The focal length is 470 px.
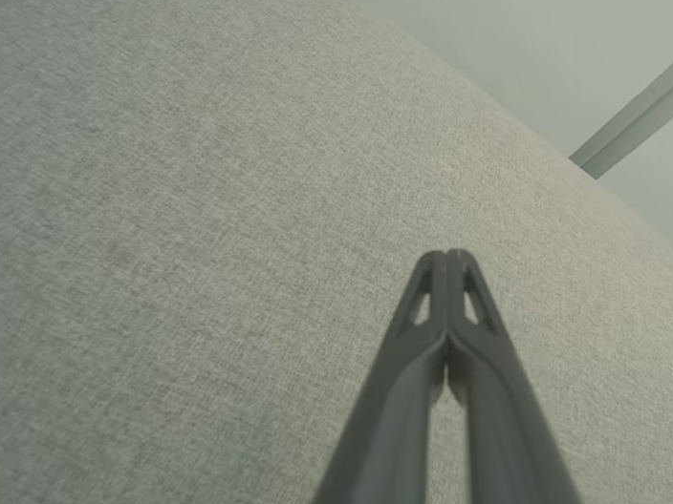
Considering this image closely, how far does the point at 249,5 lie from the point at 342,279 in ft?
0.623

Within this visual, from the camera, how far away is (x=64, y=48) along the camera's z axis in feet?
0.673

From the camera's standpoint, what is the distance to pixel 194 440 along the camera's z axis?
147 millimetres

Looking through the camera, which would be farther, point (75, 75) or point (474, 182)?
point (474, 182)

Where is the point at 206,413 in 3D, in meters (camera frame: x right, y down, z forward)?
(-0.038, 0.049, 0.151)

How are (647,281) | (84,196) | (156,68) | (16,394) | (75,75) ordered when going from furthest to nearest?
(647,281)
(156,68)
(75,75)
(84,196)
(16,394)

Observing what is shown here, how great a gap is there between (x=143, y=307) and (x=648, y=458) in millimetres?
241

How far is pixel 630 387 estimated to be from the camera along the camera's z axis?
23.6 cm

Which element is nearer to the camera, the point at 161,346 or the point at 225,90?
the point at 161,346

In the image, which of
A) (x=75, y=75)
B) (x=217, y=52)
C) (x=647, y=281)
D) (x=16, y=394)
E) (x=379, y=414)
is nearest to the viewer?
(x=379, y=414)

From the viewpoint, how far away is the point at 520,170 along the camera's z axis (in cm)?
32.4

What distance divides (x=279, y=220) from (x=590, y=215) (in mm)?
265

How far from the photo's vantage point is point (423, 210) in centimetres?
24.2

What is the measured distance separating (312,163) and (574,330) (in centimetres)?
16.8

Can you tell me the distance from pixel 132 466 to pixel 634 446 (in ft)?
0.727

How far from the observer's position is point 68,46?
0.207 meters

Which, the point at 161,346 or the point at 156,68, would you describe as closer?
the point at 161,346

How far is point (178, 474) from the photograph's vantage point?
0.141 metres

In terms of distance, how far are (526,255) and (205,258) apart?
178 millimetres

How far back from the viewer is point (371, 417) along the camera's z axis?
63 mm

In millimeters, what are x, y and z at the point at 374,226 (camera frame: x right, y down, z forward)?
(19, -12, 220)

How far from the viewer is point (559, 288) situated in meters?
0.257

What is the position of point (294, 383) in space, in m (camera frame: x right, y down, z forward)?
(-0.013, 0.045, 0.166)
